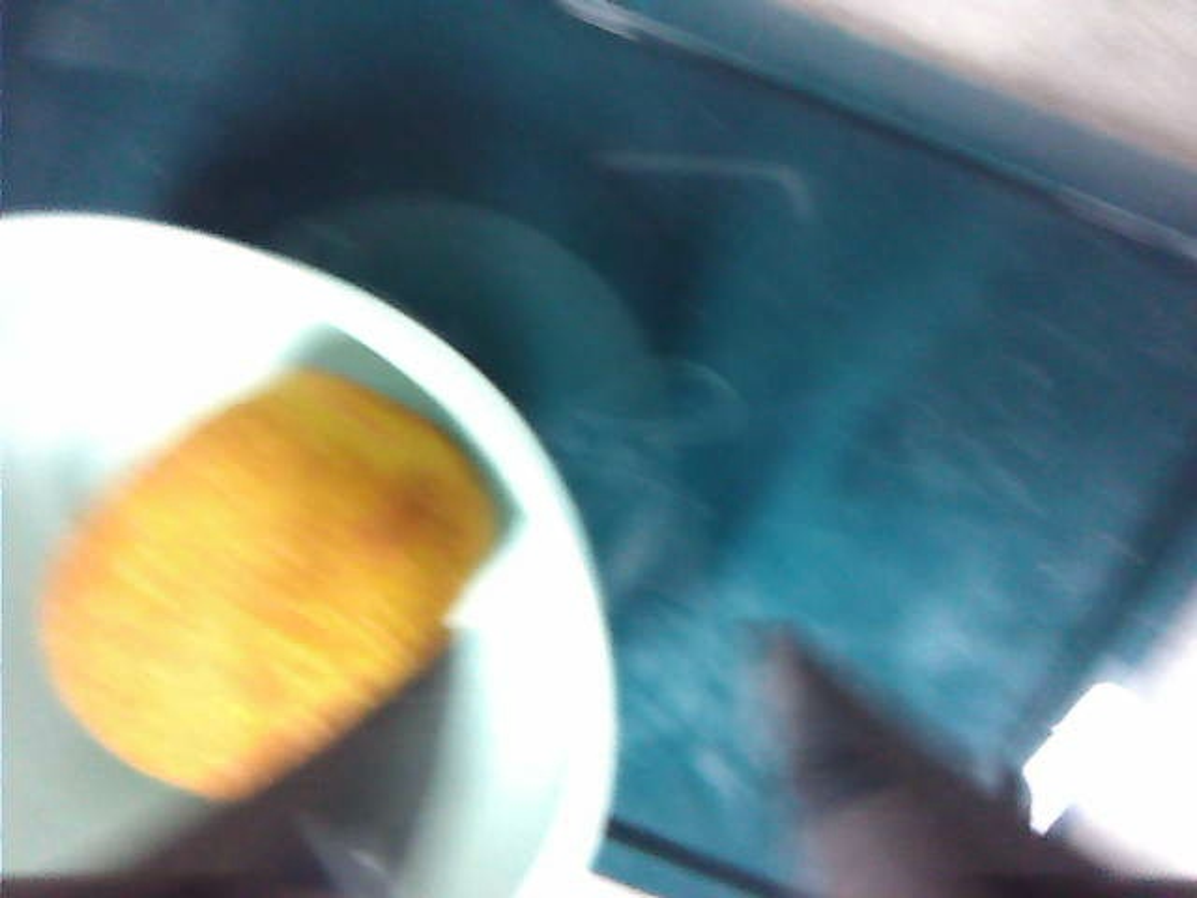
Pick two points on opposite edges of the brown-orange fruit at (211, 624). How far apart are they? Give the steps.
True span ≈ 6.4 cm
Edge pixels: (84, 726), (446, 436)
Span in pixels = √((446 - 84)² + (726 - 436)²) = 464 px
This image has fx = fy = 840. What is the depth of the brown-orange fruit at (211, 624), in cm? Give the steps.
Depth = focal length × true span / span in pixels = 840 × 6.4 / 464 = 11.6 cm
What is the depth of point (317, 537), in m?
0.107
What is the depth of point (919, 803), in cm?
7.5
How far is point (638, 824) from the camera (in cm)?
17.6
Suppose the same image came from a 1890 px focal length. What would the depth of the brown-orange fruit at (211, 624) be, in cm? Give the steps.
Depth = focal length × true span / span in pixels = 1890 × 6.4 / 464 = 26.1 cm
